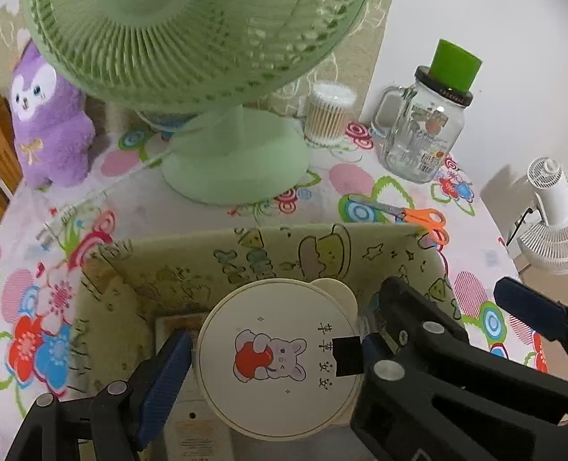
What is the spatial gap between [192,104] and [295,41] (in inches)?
3.26

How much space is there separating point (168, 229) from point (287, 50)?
7.47 inches

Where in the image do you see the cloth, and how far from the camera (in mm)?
(50, 235), 225 mm

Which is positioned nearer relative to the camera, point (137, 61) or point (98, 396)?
point (98, 396)

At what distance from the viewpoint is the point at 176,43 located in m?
0.11

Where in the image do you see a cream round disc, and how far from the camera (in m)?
(272, 360), 0.105 m

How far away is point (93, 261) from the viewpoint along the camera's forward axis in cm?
11.4

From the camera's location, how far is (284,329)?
0.367 ft

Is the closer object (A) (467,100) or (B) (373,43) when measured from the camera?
(A) (467,100)

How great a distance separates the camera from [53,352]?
158 millimetres

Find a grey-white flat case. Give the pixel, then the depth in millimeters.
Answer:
(201, 439), 124 millimeters

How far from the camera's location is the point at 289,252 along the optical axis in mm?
145

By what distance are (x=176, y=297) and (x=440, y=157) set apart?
31.4 cm

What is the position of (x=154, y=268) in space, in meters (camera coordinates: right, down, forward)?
(-0.070, 0.020, 0.135)

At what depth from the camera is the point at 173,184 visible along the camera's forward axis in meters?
0.28

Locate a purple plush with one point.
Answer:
(45, 120)

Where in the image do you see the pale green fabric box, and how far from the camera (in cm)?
(183,262), 13.5 cm

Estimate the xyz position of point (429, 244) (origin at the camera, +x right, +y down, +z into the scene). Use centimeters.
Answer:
(8.6, 0.6, 14.6)

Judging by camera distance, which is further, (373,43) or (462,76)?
(373,43)

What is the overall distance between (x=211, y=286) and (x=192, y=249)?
0.04m

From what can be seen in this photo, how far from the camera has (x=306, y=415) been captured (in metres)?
0.09

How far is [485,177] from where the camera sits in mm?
559
